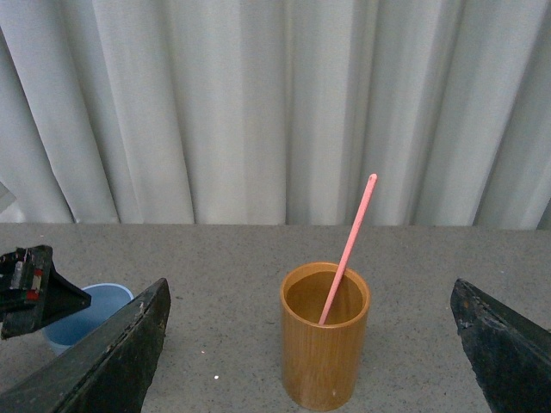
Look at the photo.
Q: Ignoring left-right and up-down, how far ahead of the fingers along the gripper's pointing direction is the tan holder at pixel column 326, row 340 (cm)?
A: 12
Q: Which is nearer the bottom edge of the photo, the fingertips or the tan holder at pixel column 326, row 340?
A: the tan holder at pixel column 326, row 340
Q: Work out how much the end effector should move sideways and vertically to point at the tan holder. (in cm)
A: 3 right, 16 down
